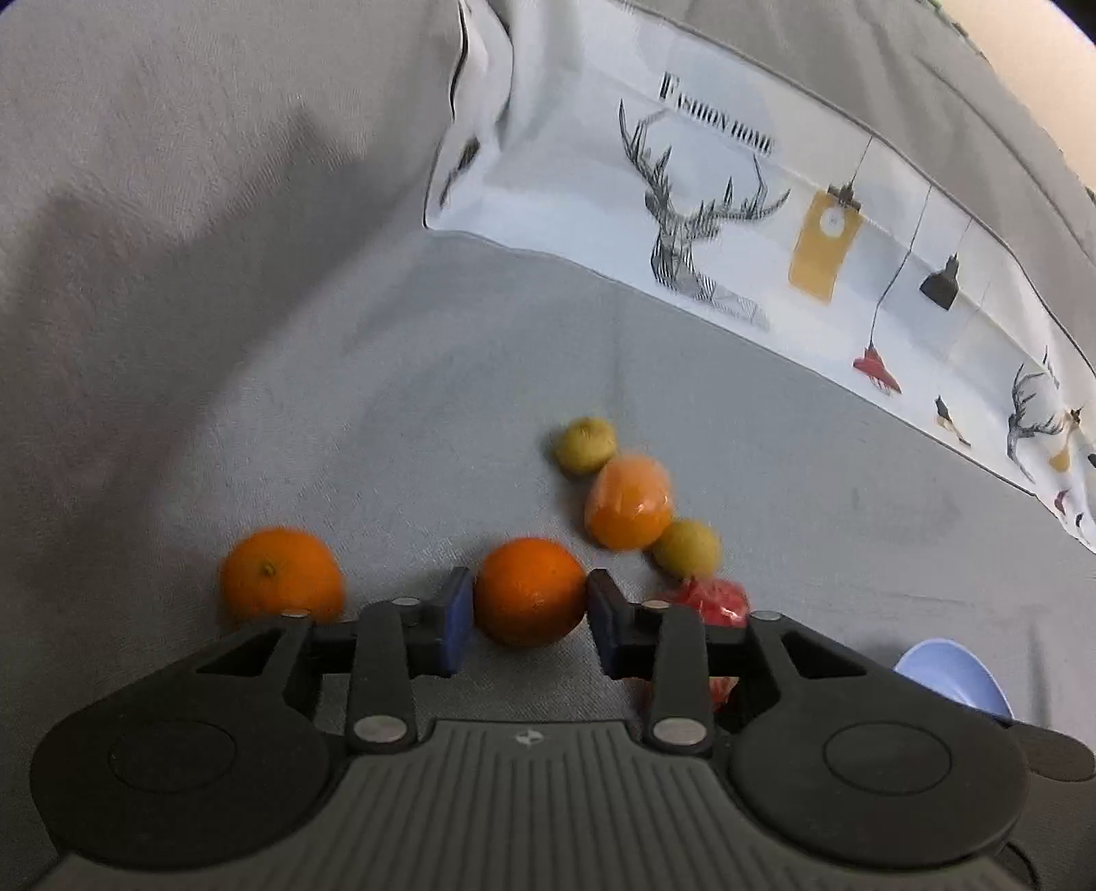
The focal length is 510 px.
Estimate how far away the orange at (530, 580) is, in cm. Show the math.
Physical size ≈ 3.2 cm
Edges: (530, 537), (530, 646)
Size in the image = 646 - 537 = 109 px
Distance = focal length · physical size / size in the image = 510 · 3.2 / 109 = 15.0 cm
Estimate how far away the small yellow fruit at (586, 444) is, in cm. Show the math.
Physical size ≈ 2.9 cm
Edges: (563, 468), (609, 422)
Size in the image = √((609 - 563)² + (468 - 422)²) = 65 px
Distance = focal length · physical size / size in the image = 510 · 2.9 / 65 = 22.8 cm
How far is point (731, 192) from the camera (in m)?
0.417
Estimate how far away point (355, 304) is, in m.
0.240
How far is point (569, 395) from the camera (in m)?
0.259
